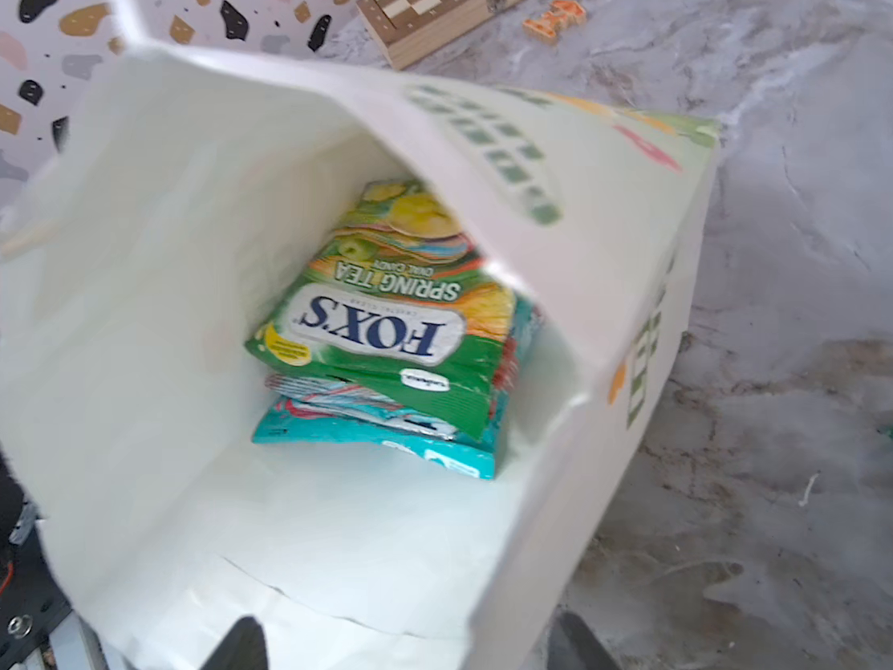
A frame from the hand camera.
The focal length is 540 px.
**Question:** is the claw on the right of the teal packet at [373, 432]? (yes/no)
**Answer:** yes

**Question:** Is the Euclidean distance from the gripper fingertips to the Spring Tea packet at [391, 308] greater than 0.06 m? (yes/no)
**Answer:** yes

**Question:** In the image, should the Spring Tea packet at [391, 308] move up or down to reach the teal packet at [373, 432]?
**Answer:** down

